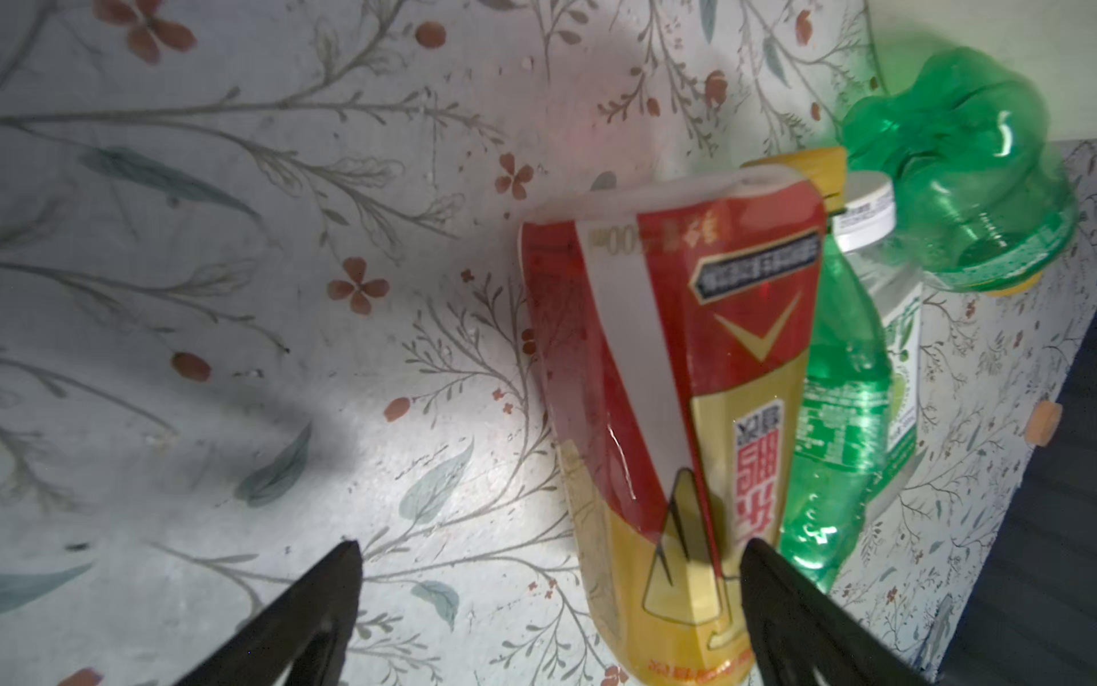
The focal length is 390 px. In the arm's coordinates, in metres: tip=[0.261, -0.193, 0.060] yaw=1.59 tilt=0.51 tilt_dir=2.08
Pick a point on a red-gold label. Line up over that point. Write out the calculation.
Red-gold label: pixel (683, 356)
Where the gripper would land: (483, 466)
Error right in the picture ≈ 0.023 m
Error up in the picture ≈ 0.052 m
Picture right, in the arm's axes = (cos(yaw), sin(yaw)) = (cos(1.59), sin(1.59)) = (-0.019, 1.000)
Picture up, in the arm's axes = (-sin(yaw), cos(yaw)) = (-1.000, -0.019)
Move = error right · picture right + error up · picture up = 0.023 · (-0.019, 1.000) + 0.052 · (-1.000, -0.019) = (-0.052, 0.022) m
New position = tip + move = (0.261, -0.193) + (-0.052, 0.022) = (0.209, -0.171) m
Length of the move = √((-0.052)² + 0.022²) = 0.056 m
Lined up before the move (within 0.02 m)? 0.056 ≥ 0.02, so no
